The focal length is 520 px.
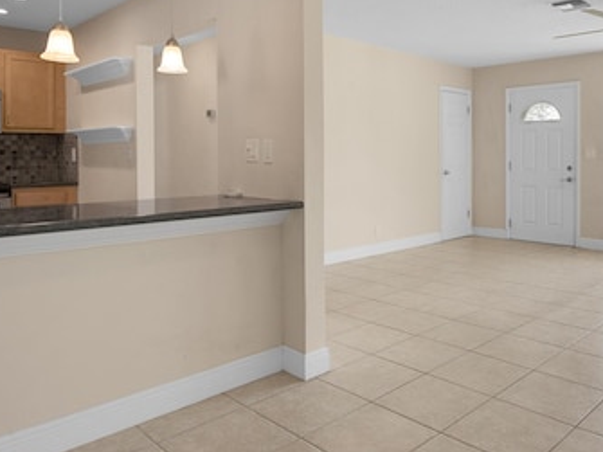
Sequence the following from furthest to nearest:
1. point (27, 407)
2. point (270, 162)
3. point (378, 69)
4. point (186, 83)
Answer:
point (378, 69) → point (186, 83) → point (270, 162) → point (27, 407)

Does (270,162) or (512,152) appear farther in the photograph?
(512,152)

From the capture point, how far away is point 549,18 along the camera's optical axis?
4.37 m

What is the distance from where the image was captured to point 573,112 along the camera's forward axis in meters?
6.06

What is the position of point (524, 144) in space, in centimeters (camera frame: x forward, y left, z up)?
(667, -309, 111)

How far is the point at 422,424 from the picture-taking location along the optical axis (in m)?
2.46

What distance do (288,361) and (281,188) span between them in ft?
3.22

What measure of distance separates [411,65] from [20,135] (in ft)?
14.5

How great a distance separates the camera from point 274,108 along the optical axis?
118 inches

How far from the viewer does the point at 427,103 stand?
660 cm

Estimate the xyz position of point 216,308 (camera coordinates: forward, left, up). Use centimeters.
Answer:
(293, 41, -41)

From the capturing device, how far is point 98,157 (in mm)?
5135

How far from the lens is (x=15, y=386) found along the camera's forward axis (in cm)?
243

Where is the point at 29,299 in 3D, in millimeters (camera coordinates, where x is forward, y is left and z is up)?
(2415, 1061, -275)

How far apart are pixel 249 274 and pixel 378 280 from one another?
2317mm

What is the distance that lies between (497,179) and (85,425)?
6.01 metres

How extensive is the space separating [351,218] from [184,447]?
12.4 feet

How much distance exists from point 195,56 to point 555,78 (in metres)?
4.65

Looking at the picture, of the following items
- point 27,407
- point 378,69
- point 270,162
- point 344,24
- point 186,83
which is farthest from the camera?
point 378,69

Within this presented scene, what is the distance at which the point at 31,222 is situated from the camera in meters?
2.28

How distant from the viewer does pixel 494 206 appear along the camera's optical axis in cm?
718

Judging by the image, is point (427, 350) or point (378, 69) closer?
point (427, 350)
